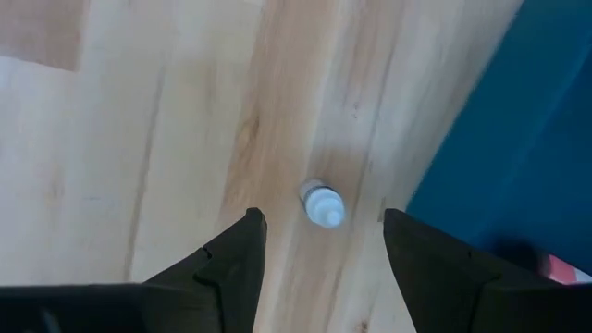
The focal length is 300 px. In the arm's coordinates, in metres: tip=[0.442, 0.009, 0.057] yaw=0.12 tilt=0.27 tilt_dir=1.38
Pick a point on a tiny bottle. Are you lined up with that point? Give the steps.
Tiny bottle: pixel (322, 204)
Spot straight below the gripper: (314, 201)
Offset right in the image ≈ 0.003 m
Offset up in the image ≈ 0.000 m
Image right, in the arm's axes = (cos(yaw), sin(yaw)) = (cos(0.12), sin(0.12)) = (0.993, 0.120)
Image up, in the arm's axes = (-sin(yaw), cos(yaw)) = (-0.120, 0.993)
Move = offset right * image right + offset up * image up = 0.003 * (0.993, 0.120) + 0.000 * (-0.120, 0.993) = (0.003, 0.000) m
Target = tip + move = (0.442, 0.009) + (0.003, 0.000) = (0.445, 0.009) m
Distance to move = sqrt(0.003^2 + 0.000^2) = 0.003 m
Lined up (within 0.02 m)? 0.003 < 0.02, so yes
